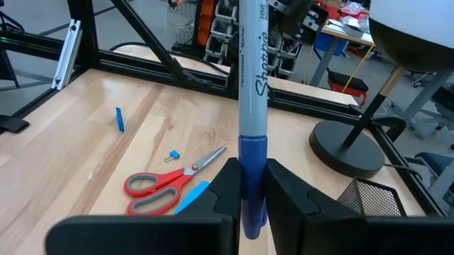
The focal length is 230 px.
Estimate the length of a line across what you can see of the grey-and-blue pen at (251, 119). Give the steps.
Actual span ≈ 1.2 cm
Opposite edges: (239, 119), (266, 119)
Span in the image = 266 - 239 = 27 px
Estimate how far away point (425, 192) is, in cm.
42.4
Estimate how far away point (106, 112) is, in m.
0.440
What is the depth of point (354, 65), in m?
3.510
